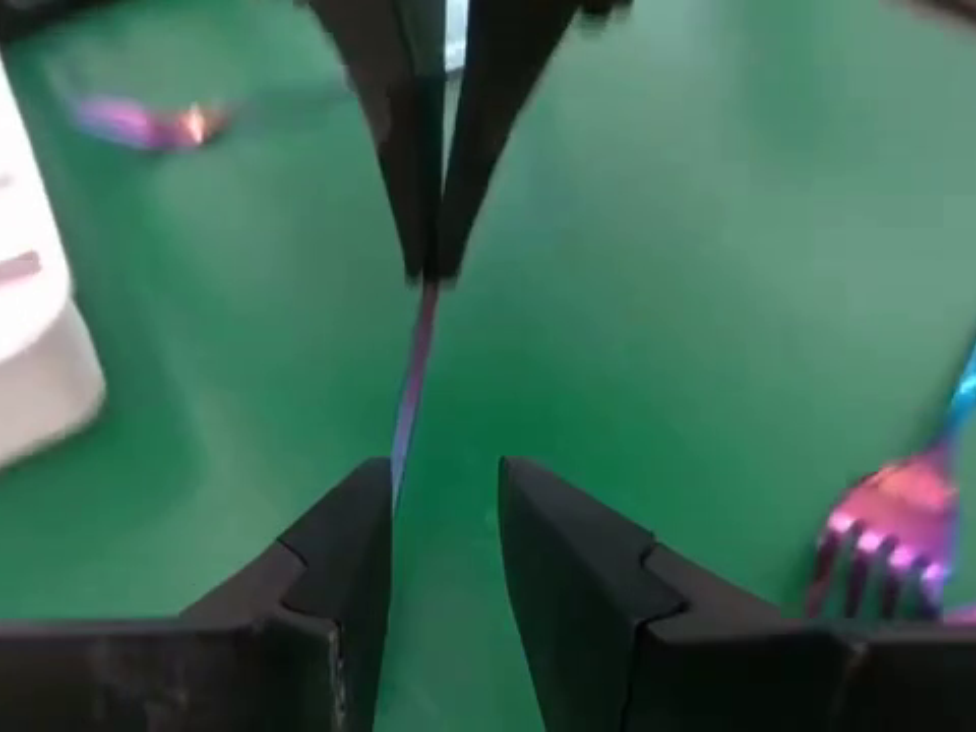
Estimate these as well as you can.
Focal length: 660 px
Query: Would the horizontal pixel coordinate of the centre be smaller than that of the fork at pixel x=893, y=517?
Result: Yes.
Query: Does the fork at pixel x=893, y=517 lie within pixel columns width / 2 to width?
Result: Yes.
